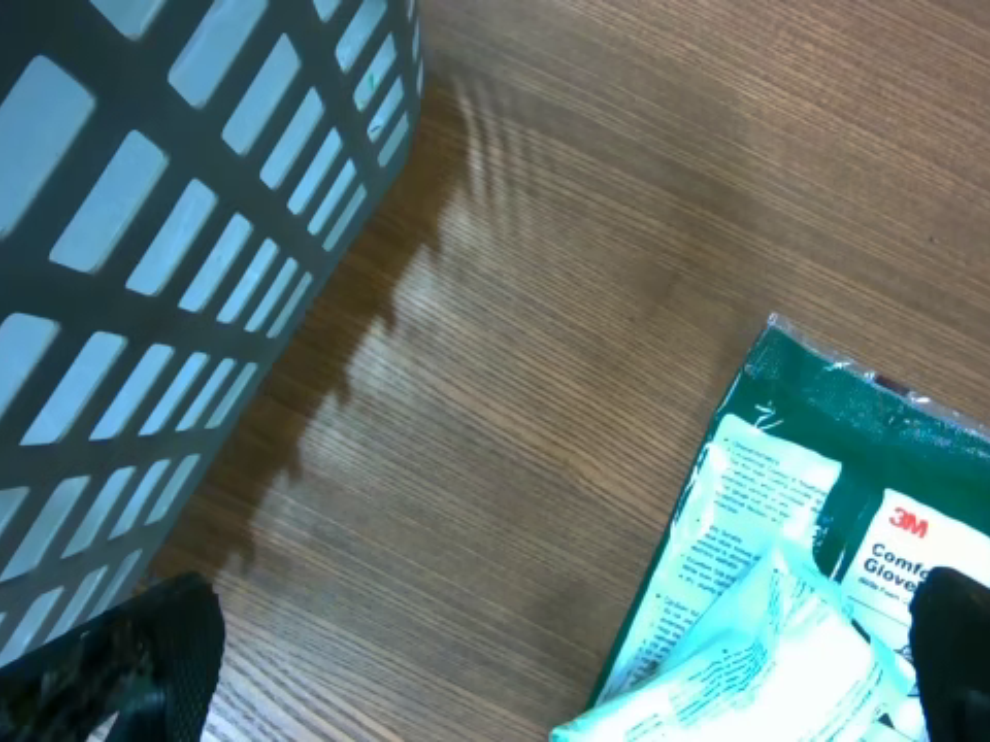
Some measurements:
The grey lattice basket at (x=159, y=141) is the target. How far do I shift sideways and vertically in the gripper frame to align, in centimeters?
7.4 cm to the left; 5.7 cm up
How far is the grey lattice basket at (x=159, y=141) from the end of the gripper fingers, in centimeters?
10.8 cm
